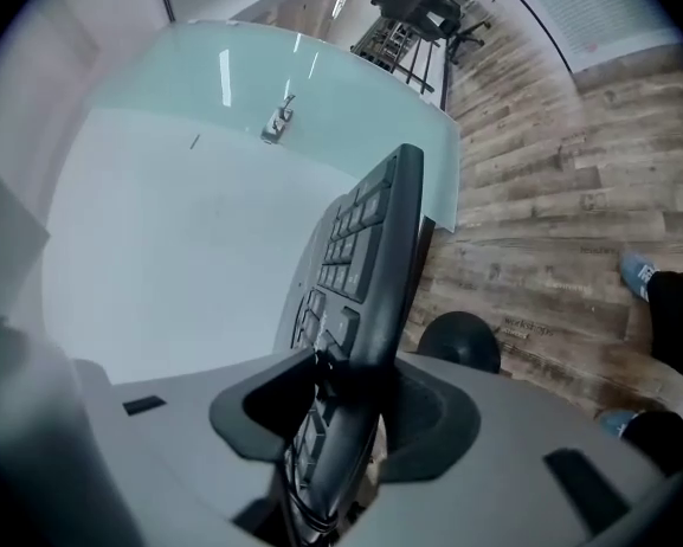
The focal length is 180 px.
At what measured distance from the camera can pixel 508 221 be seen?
1.938 ft

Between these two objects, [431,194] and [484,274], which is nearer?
[484,274]

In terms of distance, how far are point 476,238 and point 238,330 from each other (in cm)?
121.8

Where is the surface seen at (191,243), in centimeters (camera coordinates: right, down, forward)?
(-66.9, -12.6, 65.2)

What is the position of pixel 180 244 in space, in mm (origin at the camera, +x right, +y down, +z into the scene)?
(-722, -120, 637)

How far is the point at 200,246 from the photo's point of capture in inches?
26.29

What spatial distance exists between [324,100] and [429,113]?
652 mm

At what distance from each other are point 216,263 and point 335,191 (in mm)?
629

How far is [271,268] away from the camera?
2.505ft

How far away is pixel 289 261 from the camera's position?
77.7 centimetres

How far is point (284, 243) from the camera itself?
761mm

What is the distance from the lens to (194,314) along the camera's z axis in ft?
2.270

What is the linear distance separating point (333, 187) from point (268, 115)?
1.515 feet

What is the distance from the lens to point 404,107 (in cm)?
71.8

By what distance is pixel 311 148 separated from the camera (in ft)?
2.038

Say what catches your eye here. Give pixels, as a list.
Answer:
- keyboard [368,258]

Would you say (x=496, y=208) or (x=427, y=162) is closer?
(x=496, y=208)

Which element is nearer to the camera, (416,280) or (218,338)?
(218,338)
